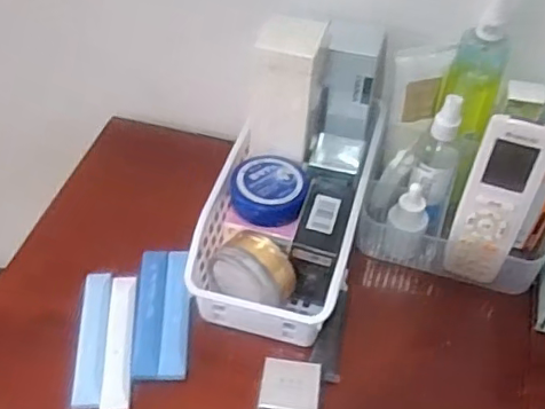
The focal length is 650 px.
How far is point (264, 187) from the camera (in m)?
0.56
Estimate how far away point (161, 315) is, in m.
0.56
